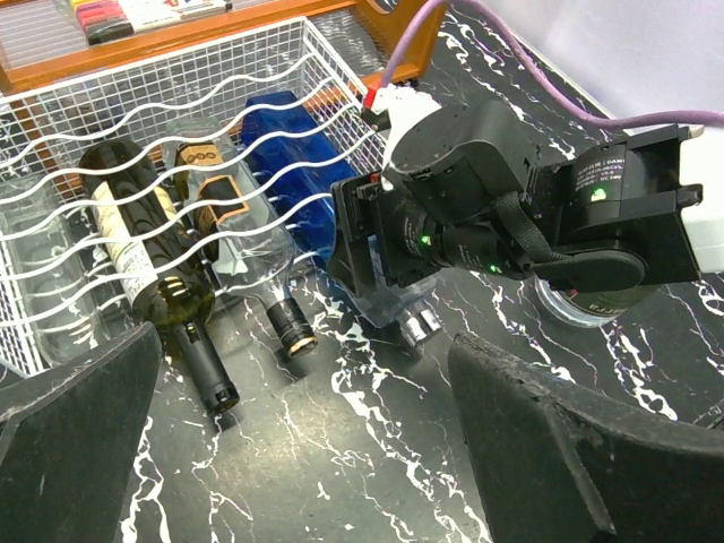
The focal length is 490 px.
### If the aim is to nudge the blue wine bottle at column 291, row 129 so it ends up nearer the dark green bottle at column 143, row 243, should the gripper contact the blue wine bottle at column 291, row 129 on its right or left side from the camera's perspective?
right

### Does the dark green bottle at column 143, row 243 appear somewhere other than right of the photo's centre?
yes

